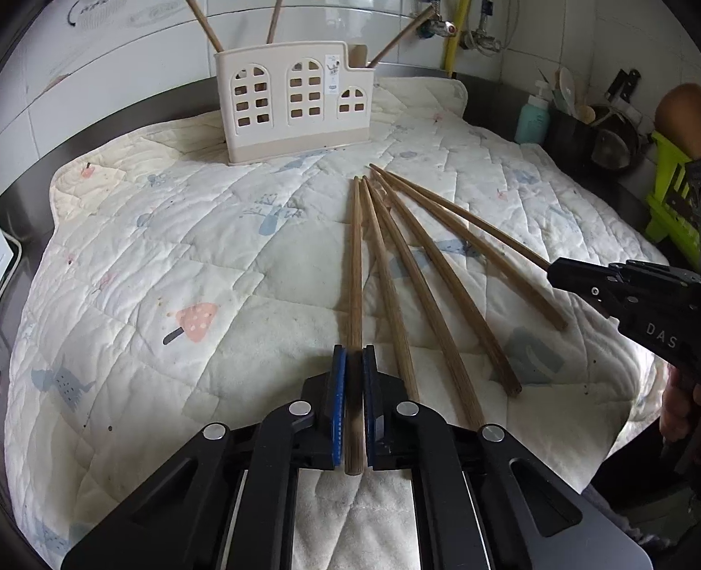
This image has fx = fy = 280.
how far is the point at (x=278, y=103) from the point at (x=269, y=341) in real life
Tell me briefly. Roughly 264 mm in a straight line.
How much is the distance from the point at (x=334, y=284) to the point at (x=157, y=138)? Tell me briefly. Approximately 352 mm.
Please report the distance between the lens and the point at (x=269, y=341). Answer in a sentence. I'd say 135 mm.
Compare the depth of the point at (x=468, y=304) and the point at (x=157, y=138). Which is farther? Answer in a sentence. The farther one is the point at (x=157, y=138).
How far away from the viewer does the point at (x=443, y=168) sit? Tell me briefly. 289 mm or so.
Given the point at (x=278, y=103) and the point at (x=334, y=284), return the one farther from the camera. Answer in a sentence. The point at (x=278, y=103) is further away.
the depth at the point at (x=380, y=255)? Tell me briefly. Roughly 177 mm.
